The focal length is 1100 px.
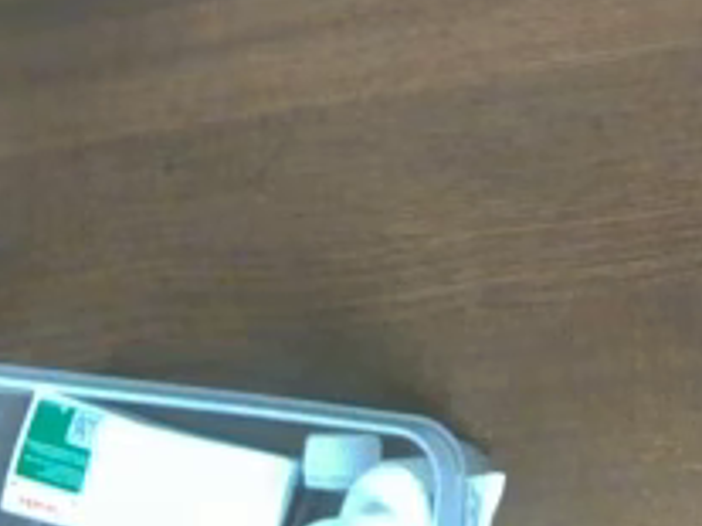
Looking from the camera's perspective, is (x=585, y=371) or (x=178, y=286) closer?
(x=585, y=371)

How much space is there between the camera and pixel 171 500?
0.484 meters

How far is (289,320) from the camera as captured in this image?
512mm

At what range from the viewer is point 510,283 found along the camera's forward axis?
47.7 cm

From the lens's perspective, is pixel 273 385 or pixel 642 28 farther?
pixel 273 385

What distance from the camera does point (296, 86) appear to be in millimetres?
530

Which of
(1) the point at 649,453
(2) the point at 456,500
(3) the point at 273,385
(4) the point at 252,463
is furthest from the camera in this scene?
(3) the point at 273,385

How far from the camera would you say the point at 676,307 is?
449 mm

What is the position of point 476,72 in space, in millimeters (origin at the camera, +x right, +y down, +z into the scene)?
(57, -86, 499)

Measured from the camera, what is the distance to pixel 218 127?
0.541 meters

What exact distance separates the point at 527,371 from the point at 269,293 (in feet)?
0.407

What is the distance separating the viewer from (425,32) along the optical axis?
0.511 metres

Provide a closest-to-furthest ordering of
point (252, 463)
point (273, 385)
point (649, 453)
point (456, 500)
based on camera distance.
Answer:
point (456, 500) < point (649, 453) < point (252, 463) < point (273, 385)

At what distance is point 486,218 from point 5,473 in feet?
0.812

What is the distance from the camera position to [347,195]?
51.2 centimetres

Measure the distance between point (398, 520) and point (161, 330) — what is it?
19.4cm

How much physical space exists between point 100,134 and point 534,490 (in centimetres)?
26.8

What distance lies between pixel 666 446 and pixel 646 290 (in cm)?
6.6

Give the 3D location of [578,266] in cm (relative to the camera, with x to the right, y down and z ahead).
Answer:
(9.8, 0.2, 46.7)

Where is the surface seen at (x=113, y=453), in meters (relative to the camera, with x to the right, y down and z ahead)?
(-0.095, 0.079, 0.497)

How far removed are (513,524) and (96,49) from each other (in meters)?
0.304

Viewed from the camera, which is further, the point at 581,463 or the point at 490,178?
the point at 490,178

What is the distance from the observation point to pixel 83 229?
1.828 ft
